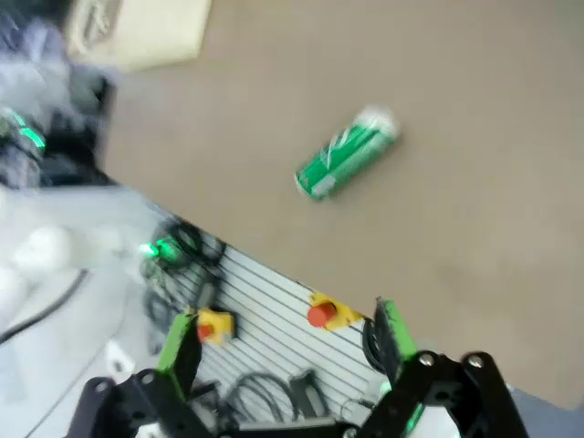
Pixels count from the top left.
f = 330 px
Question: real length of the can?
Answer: 149 millimeters

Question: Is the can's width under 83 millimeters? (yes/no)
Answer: yes

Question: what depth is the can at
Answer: 368 millimeters

